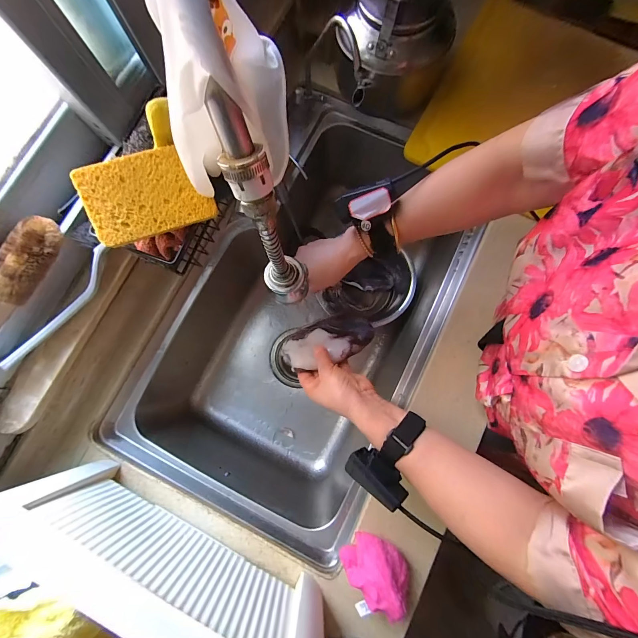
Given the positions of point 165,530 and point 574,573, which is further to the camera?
point 165,530

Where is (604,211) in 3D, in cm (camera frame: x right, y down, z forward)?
(20.0, -7.6, 21.3)

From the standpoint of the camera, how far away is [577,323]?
21.5 centimetres

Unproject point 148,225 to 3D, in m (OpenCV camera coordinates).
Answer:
(-0.160, -0.088, 0.284)

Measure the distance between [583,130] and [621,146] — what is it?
30mm

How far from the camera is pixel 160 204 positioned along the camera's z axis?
28.3cm

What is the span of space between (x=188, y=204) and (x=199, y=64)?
0.149 meters

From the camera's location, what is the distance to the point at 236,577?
0.359m

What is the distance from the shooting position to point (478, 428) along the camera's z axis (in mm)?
456

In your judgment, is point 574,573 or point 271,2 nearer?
point 574,573

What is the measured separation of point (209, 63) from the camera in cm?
15.7

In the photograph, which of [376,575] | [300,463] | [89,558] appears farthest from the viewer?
[300,463]

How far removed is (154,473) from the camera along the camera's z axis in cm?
46.4

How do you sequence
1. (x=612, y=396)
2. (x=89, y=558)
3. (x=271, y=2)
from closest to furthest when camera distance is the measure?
1. (x=612, y=396)
2. (x=89, y=558)
3. (x=271, y=2)

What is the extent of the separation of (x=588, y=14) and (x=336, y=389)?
814 mm

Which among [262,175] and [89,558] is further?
[89,558]

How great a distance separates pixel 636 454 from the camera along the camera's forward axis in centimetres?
18.1

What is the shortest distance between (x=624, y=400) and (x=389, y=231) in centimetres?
26.2

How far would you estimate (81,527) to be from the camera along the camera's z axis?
31.6 centimetres

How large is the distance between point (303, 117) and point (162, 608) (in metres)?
0.700

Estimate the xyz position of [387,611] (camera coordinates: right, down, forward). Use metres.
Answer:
(0.084, 0.360, 0.373)

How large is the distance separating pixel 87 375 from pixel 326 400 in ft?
1.260

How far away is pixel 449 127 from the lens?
532 millimetres
